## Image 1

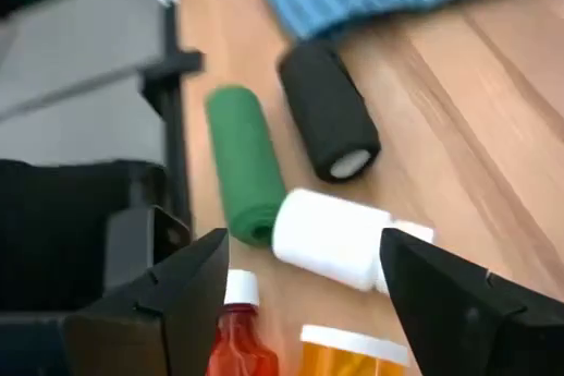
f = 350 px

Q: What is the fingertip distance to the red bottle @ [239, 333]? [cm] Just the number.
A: 7.6
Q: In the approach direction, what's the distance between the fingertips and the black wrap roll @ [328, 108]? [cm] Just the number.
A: 10.6
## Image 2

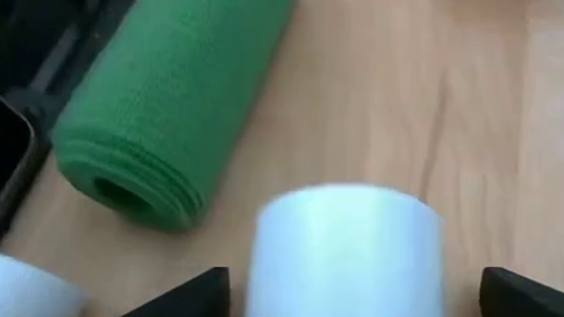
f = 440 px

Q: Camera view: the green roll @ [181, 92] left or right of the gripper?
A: left
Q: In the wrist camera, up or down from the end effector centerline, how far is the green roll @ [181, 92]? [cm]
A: up by 4.6
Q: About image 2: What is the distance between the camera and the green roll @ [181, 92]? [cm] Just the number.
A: 10.1
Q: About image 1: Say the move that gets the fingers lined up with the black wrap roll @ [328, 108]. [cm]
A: right by 2.2, up by 2.5
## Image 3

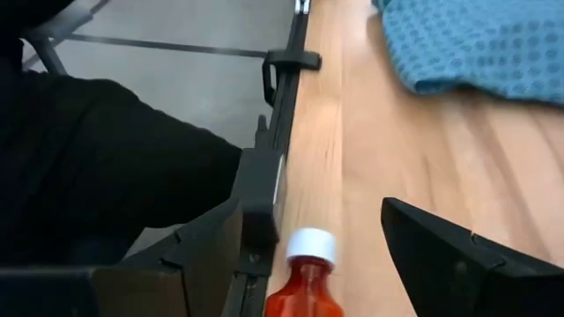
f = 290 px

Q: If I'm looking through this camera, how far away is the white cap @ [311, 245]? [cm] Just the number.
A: 16.3
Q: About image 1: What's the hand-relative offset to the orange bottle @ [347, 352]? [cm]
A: right by 1.9, down by 5.2, forward by 0.7
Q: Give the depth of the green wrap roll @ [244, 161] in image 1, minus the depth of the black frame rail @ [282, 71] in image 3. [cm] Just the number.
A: -10.7
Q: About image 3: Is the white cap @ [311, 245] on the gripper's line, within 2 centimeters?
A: Nope.
